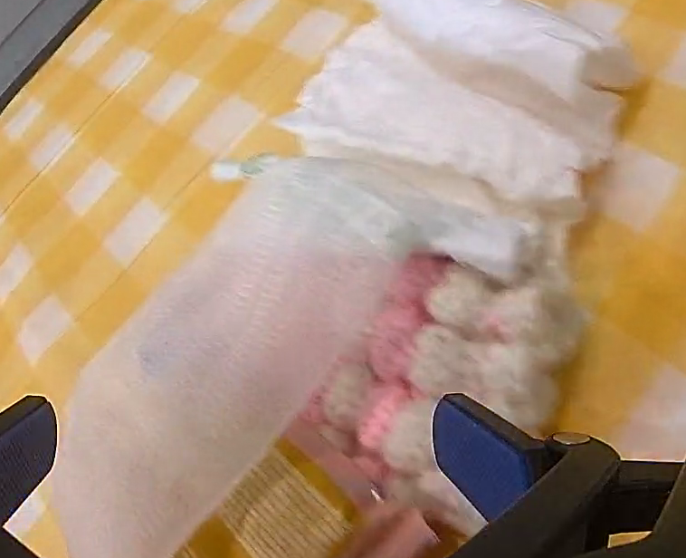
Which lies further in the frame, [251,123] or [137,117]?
[137,117]

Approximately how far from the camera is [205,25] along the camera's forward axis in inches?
12.83

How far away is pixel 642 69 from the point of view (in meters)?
0.217

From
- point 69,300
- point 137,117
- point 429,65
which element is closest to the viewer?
point 429,65

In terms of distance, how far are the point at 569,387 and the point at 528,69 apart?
9.0cm

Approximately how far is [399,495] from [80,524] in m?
0.088

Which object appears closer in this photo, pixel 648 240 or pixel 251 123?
pixel 648 240

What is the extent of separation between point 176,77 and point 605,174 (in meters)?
0.209

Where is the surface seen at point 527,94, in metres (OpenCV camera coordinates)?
(0.055, -0.053, 0.188)

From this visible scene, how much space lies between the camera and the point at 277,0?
0.312 metres

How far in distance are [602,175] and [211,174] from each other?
6.07 inches

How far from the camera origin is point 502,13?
188 millimetres

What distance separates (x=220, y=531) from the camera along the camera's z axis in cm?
16.2

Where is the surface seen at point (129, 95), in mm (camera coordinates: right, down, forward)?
(-107, -93, 324)

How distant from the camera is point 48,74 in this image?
37.2cm

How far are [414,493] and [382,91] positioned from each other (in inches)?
4.95

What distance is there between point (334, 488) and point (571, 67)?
12.9cm

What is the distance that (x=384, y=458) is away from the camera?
0.530 feet

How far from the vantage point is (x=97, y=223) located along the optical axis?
0.288 meters

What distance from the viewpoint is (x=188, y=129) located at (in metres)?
0.292

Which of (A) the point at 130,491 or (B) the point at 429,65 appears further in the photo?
(B) the point at 429,65

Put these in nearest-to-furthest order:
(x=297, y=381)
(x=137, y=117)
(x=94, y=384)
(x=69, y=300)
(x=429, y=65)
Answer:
(x=297, y=381) < (x=94, y=384) < (x=429, y=65) < (x=69, y=300) < (x=137, y=117)

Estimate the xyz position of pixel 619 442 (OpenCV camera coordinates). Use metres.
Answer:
(0.076, 0.044, 0.170)
